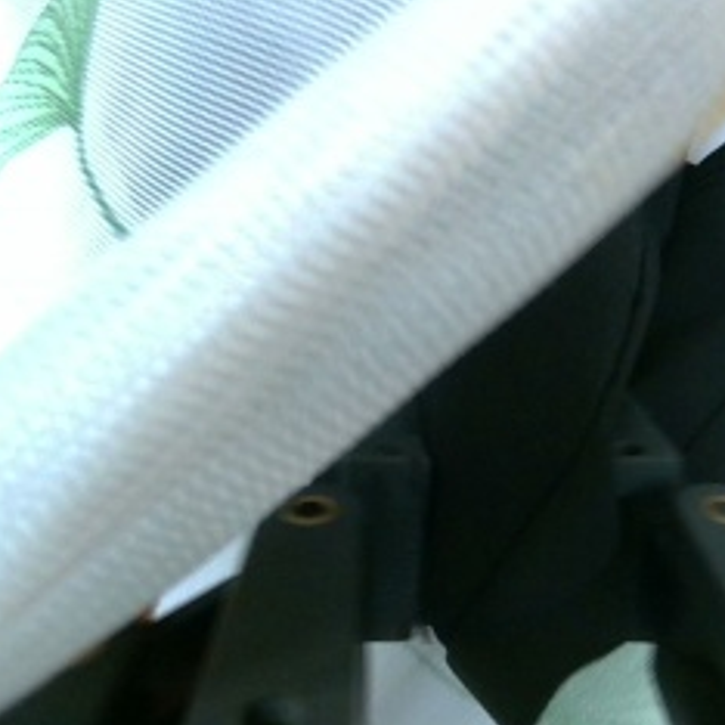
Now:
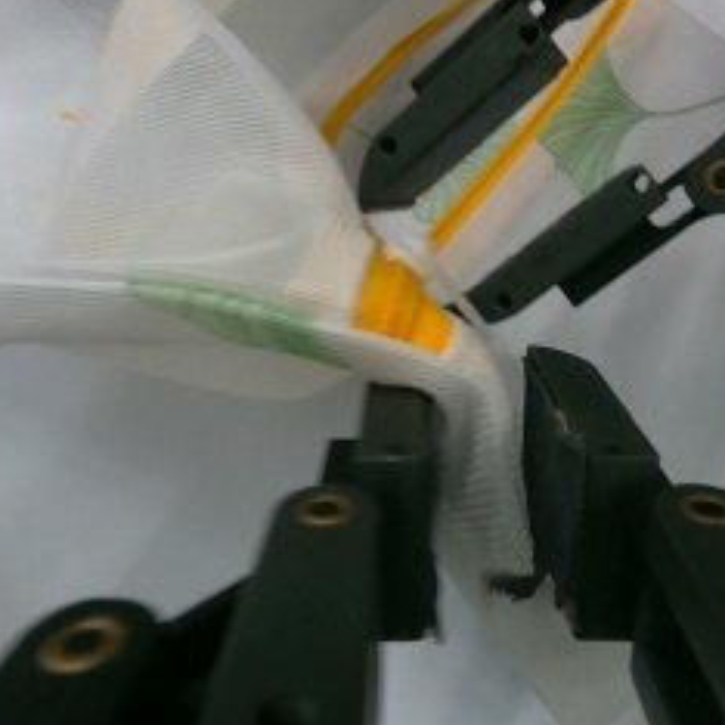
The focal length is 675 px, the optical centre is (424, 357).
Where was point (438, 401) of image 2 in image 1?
moved
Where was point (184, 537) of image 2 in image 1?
out of view
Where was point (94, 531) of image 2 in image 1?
out of view
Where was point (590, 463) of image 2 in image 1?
on the gripper
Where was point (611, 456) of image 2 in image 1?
on the gripper
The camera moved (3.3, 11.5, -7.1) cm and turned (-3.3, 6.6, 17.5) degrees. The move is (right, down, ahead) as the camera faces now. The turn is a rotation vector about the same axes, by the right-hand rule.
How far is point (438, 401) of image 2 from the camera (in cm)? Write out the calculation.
Match in image 1: it moved, so can't triangulate
Depth by eye: about 9.0 cm
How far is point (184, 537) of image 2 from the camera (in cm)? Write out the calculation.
Match in image 1: out of view, so can't triangulate
Depth by eye: about 15.1 cm
